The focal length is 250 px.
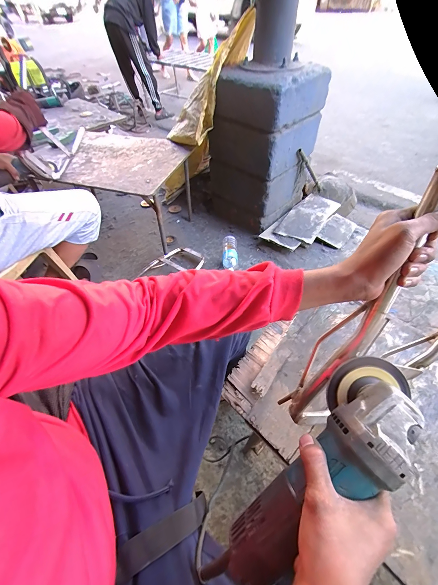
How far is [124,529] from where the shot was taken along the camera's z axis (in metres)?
0.305

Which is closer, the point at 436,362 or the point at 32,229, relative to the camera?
the point at 436,362

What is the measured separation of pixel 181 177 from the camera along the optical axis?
5.158ft

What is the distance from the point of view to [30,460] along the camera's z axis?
0.653 feet

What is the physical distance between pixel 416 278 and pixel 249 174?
1265 millimetres

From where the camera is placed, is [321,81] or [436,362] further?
[321,81]

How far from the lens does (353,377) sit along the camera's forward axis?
0.996 ft

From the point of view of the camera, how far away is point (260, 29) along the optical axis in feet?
3.185

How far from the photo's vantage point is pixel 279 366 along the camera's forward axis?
1.816ft

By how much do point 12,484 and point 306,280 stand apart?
0.993ft

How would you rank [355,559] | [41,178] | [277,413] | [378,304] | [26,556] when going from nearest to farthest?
[26,556], [355,559], [378,304], [277,413], [41,178]

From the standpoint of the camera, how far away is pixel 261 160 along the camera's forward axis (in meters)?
1.266

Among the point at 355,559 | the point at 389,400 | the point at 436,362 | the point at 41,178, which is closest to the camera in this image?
the point at 355,559

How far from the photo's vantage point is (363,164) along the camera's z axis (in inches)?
79.48

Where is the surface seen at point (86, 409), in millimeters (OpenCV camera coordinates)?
(-201, 178, 378)

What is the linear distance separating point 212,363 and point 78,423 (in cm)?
22.3

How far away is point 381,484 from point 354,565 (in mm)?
65

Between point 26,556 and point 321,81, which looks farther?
point 321,81

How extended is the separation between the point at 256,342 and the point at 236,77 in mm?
1073

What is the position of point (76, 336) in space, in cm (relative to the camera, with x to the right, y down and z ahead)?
(-12.2, 3.8, 21.4)

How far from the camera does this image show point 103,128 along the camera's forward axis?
166.0 centimetres

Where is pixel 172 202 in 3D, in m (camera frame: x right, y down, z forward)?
(-0.326, -0.627, 1.750)

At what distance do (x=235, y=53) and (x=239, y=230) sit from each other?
0.783 metres
